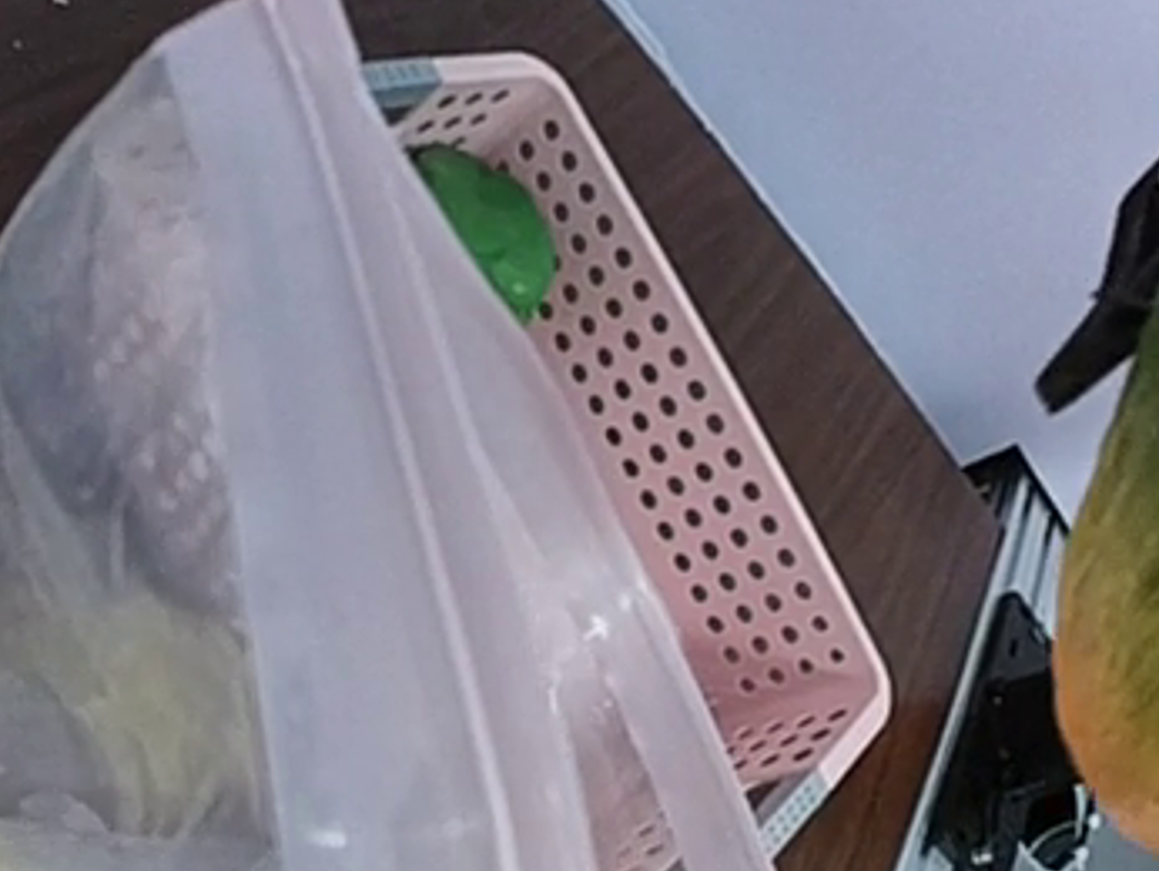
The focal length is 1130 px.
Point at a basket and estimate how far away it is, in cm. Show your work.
Pixel: (788, 675)
Edge pixels: (461, 56), (842, 776)
Apparent span = √((842 - 461)² + (776 - 56)²) = 815 px
Actual span ≈ 29.7 cm
Depth = focal length · actual span / apparent span = 1130 · 29.7 / 815 = 41.2 cm
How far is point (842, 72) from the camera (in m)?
0.658
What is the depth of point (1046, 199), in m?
0.644
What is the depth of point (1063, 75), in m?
0.600
